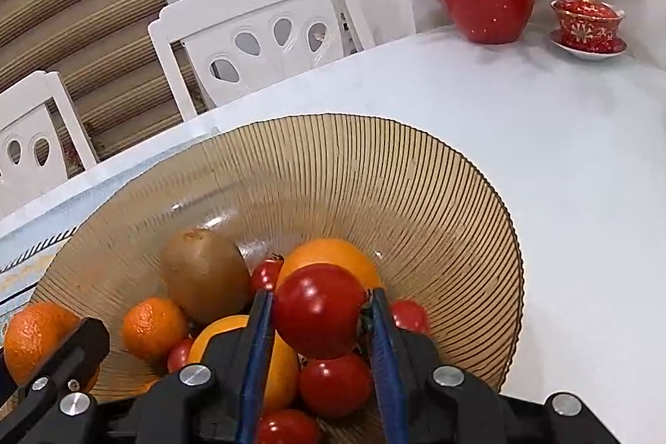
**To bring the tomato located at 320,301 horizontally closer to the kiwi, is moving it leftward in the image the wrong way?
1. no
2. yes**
1

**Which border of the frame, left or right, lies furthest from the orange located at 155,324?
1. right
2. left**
1

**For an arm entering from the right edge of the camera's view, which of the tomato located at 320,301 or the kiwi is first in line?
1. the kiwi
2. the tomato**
2

